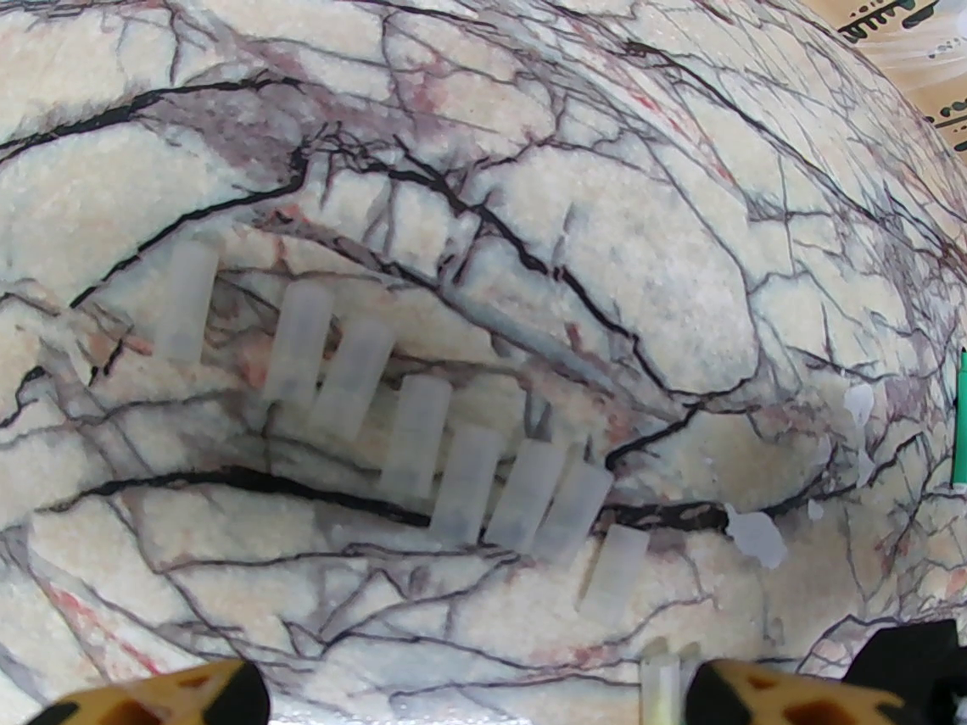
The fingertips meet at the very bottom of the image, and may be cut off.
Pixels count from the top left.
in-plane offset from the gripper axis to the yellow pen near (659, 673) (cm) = right: 7.7, then down: 9.2
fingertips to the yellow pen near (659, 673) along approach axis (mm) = 62
